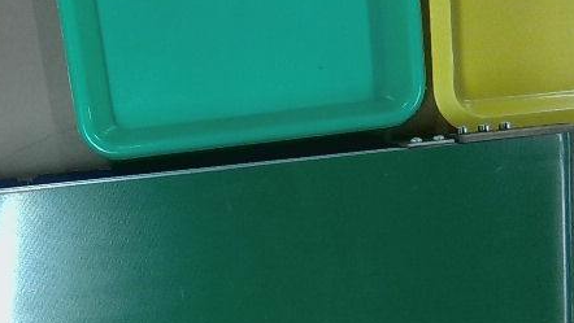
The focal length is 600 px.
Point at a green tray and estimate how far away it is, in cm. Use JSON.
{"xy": [224, 23], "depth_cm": 44.9}
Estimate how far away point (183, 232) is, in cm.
40.8
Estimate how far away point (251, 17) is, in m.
0.448
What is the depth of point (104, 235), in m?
0.409
